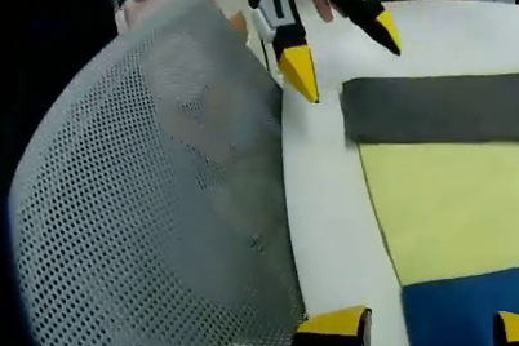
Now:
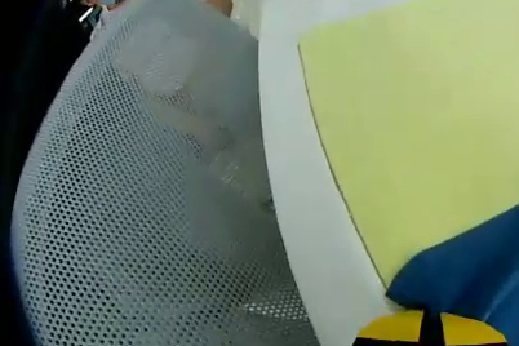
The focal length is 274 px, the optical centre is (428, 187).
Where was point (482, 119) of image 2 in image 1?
[507, 217]
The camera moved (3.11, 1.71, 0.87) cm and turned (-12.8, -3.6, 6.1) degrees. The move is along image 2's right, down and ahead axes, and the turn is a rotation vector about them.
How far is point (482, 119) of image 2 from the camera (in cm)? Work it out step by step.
In image 1: (507, 217)
Lens distortion: small
With the camera's turn undone = (507, 217) rotated by (12.8, 3.6, -6.1) degrees = (526, 146)
Parallax in x = 526 - 482 = 44 px
Pixels from centre = 526 - 428 = 98 px
Depth = (focal length · move right - pixels from centre · move ahead) / parallax = (274 · 3.11 - 98 · 0.87) / 44 = (852.14 - 85.26) / 44 = 766.88 / 44 = 17.4 cm
